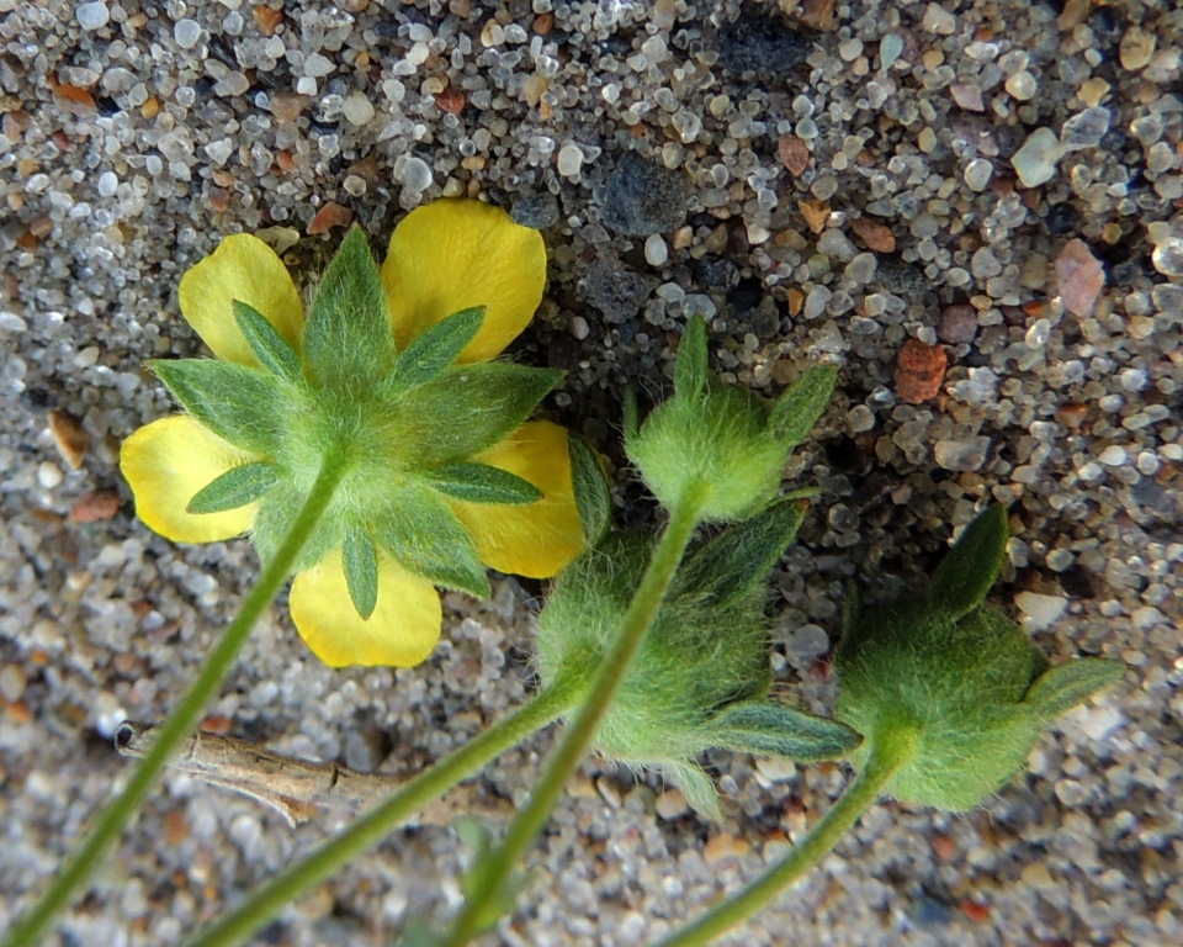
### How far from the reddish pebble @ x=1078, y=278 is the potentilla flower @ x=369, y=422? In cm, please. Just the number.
2.2

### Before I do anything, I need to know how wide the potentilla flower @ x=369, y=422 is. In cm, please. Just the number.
1.4

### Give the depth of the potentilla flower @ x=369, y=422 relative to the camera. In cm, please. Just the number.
5.1

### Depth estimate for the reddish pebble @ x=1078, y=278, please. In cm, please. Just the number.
5.1

